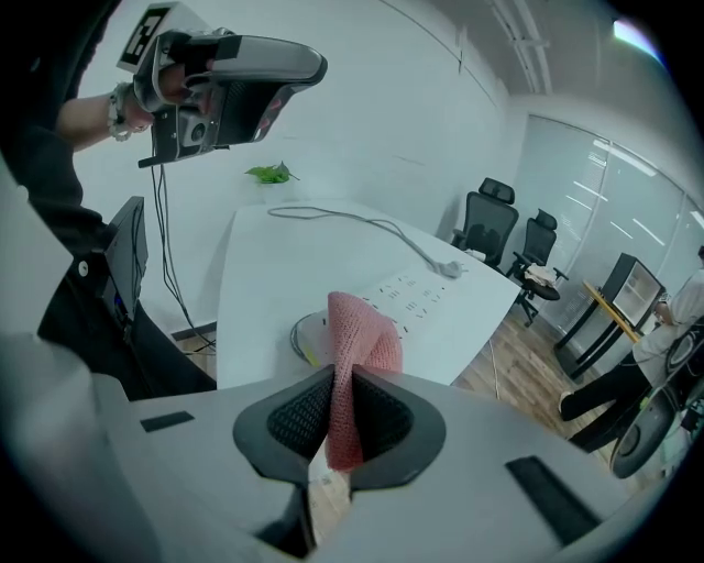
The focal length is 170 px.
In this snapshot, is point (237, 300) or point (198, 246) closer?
point (237, 300)

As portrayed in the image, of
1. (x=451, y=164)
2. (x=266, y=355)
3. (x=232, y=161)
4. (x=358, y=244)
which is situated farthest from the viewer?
(x=451, y=164)

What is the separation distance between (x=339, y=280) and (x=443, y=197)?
1618mm

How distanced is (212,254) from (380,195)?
1058 mm

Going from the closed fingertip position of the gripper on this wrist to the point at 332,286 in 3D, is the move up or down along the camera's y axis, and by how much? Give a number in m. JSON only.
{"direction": "up", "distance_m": 0.048}

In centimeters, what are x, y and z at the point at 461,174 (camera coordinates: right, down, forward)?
(107.9, -107.1, 127.8)

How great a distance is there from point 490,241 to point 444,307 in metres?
1.616

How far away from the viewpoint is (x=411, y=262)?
1.143 feet

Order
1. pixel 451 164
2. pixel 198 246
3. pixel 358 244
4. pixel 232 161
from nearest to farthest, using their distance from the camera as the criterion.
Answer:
pixel 358 244 → pixel 232 161 → pixel 198 246 → pixel 451 164

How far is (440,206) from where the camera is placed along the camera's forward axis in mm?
1391

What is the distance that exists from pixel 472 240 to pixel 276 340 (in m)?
1.757

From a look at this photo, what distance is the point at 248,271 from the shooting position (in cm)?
25.9

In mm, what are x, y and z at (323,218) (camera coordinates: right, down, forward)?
(-94, -224, 544)

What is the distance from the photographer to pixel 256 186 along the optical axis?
25.70 inches

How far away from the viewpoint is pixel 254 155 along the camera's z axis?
22.62 inches

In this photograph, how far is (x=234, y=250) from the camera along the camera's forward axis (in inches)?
12.26

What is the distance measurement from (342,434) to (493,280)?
44.4 cm

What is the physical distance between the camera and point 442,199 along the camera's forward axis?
53.28 inches

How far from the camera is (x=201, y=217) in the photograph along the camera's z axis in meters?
0.589

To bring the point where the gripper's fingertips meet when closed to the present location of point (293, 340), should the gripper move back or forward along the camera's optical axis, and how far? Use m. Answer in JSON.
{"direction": "forward", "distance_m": 0.061}

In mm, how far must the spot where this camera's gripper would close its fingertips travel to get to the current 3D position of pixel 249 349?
110

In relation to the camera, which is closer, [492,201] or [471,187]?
[492,201]

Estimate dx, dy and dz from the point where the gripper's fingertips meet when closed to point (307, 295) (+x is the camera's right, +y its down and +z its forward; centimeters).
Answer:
(-5.5, -3.6, 12.3)

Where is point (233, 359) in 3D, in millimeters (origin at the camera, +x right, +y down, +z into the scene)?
(-118, 76, 138)

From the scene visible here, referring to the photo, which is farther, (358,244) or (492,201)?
(492,201)

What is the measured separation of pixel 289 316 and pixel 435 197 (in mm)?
1587

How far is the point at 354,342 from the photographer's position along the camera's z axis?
0.347ft
